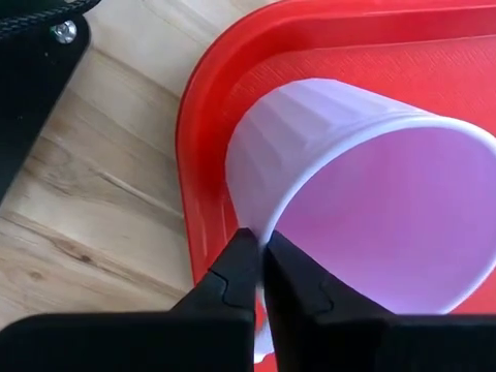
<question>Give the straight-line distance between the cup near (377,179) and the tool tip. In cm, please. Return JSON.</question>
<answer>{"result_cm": 7.8}</answer>
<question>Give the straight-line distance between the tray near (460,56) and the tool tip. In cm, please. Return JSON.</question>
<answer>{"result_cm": 17.9}</answer>
